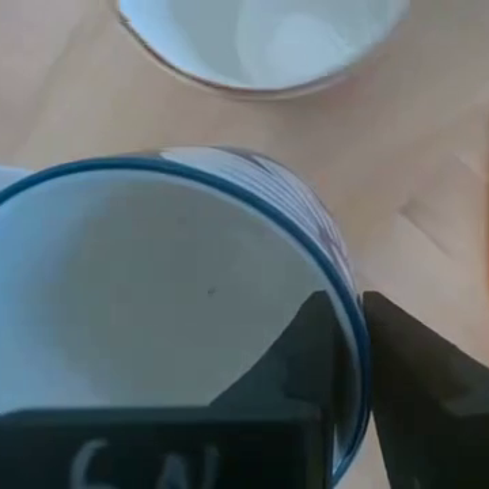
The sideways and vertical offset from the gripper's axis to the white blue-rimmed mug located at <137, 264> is 2.2 inches to the left and 0.4 inches up.
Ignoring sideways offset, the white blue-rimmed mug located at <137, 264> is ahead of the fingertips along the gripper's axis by 0.5 inches.
